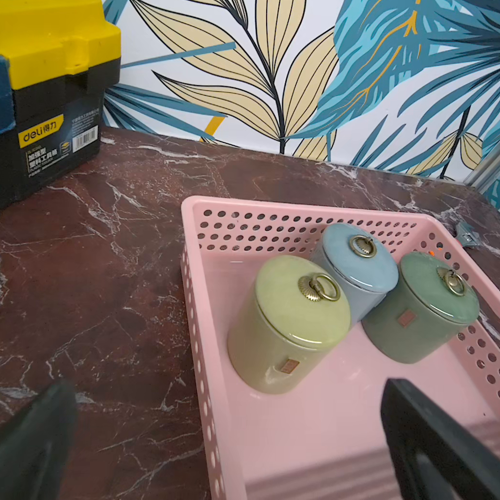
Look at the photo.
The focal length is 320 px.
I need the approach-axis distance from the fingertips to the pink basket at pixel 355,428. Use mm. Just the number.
112

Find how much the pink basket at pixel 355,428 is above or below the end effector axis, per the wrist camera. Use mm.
204 down

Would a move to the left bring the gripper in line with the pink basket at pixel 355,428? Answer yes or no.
no

